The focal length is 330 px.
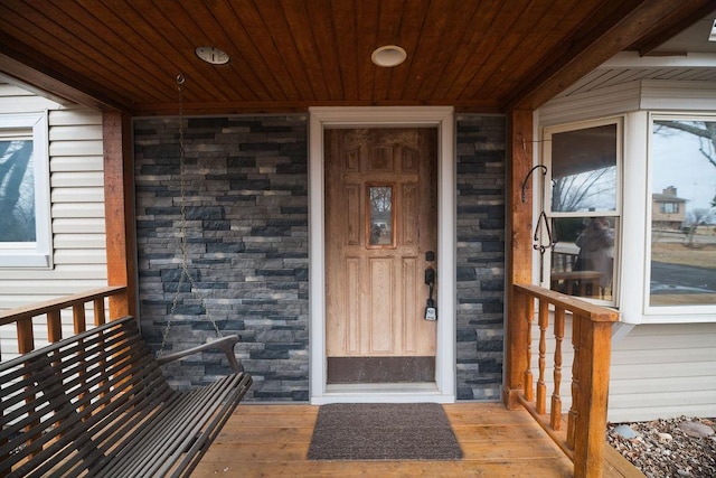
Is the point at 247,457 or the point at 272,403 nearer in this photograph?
the point at 247,457

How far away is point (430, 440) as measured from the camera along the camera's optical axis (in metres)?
1.94

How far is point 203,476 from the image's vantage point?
1.71 meters

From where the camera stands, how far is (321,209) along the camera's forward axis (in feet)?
7.64

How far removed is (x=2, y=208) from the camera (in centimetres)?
259

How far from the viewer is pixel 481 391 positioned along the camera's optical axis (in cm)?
235

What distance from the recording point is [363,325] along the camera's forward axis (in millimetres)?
2582

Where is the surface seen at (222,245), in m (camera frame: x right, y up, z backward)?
(-0.96, -0.05, -2.35)

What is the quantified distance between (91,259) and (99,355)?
3.95 feet

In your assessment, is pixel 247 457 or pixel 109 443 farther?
pixel 247 457

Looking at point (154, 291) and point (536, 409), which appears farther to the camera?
point (154, 291)

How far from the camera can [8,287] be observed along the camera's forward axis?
252 cm

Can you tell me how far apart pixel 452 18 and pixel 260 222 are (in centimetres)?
165

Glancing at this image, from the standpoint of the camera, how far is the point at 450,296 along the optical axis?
2.35m

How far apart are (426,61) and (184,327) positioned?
2.32 meters

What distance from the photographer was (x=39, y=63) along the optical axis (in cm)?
171

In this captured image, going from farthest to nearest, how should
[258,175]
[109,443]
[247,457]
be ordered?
[258,175]
[247,457]
[109,443]

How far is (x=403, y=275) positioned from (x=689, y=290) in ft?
7.07

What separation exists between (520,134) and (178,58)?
2097mm

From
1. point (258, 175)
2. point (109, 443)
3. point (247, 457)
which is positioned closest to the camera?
point (109, 443)

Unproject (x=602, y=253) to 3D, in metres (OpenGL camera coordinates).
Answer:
(1.81, -0.11, -2.47)

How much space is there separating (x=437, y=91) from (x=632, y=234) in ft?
5.55

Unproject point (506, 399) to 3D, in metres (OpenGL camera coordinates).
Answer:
(1.01, -1.09, -2.28)
